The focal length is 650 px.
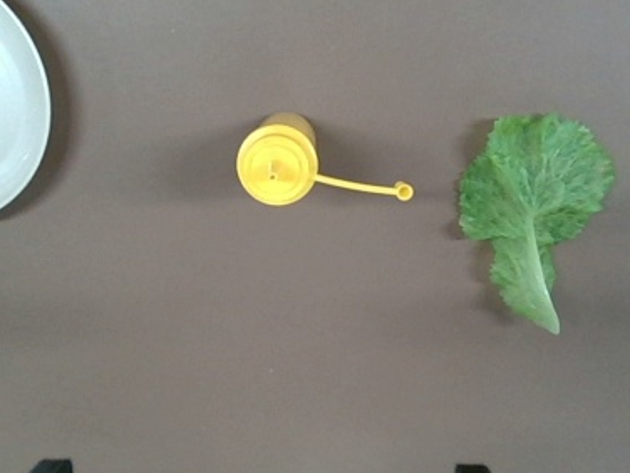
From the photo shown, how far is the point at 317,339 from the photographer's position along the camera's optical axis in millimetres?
562

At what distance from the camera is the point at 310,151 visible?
1.244 feet

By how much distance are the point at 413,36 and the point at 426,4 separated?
0.081ft

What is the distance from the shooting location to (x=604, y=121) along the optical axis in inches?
20.07

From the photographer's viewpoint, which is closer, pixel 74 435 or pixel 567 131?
pixel 567 131

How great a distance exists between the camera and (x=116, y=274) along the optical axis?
0.549 m

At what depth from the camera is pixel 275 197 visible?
1.236ft

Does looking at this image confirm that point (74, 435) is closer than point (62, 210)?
No

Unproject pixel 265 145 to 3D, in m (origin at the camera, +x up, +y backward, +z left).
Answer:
(0.052, -0.369, 0.028)

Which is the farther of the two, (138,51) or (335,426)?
(335,426)

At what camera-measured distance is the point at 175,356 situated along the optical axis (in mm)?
569

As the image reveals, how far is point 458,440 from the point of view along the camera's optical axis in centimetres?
58.7

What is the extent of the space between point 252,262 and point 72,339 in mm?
175

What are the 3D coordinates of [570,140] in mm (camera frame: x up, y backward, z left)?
(75, -505, -199)

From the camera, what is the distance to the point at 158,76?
504 millimetres

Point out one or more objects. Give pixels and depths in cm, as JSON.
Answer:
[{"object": "bottle", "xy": [277, 158], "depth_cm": 36.8}, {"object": "leaf", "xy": [537, 192], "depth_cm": 50.3}]

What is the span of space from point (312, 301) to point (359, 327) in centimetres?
4.7

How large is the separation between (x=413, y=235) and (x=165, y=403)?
0.876 ft
